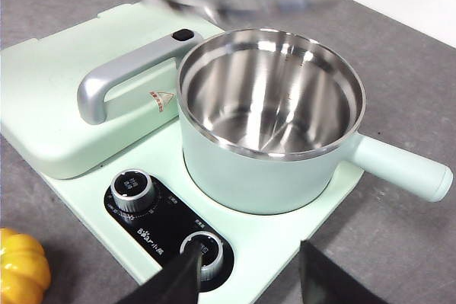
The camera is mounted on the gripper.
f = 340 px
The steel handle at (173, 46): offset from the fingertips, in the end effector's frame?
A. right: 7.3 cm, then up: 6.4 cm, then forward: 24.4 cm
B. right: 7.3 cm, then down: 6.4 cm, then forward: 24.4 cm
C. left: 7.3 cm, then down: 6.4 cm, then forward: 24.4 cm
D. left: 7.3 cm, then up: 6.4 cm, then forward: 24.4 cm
D
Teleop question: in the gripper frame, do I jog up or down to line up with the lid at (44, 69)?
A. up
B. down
A
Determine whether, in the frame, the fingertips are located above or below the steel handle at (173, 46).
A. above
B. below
B
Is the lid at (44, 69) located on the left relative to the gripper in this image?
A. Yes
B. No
A
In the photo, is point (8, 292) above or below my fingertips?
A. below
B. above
A
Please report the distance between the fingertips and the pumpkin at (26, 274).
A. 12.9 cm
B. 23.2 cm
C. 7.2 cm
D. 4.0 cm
B
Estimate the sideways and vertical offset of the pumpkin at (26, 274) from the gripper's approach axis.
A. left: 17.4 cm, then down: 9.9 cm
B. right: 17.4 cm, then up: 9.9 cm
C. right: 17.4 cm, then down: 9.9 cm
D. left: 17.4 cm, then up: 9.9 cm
A
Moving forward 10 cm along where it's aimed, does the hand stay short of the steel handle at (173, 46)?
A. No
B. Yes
B
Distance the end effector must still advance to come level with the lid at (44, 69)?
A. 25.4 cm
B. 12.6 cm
A
